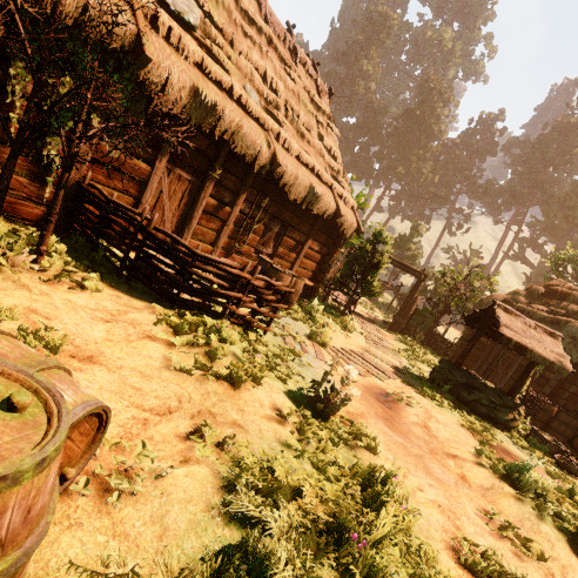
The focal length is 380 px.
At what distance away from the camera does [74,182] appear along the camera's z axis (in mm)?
6743

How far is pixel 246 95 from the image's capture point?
899cm

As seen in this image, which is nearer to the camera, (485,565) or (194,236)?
(485,565)

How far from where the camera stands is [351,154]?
61.8m

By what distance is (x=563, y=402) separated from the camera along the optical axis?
15749 millimetres

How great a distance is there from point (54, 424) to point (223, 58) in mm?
8854

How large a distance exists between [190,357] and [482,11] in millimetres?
90804

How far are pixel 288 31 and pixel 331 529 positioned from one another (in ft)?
51.2

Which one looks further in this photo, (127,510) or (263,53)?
(263,53)

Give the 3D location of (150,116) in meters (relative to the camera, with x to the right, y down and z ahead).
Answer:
(-2.63, -3.22, 7.40)

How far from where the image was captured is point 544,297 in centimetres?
1913

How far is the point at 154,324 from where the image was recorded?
4.87 m

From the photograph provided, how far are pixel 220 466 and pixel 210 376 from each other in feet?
5.09

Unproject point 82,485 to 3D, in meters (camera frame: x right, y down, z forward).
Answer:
(-1.23, 1.18, 2.11)

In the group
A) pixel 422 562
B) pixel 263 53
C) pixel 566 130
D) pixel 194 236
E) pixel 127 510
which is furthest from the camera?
pixel 566 130

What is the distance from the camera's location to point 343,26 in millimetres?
81937

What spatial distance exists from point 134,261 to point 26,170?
8.02ft

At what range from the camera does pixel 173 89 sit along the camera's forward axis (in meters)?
7.05

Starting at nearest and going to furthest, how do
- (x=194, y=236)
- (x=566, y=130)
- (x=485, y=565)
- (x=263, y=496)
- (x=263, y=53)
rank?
(x=263, y=496), (x=485, y=565), (x=194, y=236), (x=263, y=53), (x=566, y=130)

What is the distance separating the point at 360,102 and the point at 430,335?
176 ft

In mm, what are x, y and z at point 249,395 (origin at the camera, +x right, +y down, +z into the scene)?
(-480, 1294, 4414)

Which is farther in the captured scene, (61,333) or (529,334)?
(529,334)

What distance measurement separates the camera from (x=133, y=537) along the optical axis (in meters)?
2.00
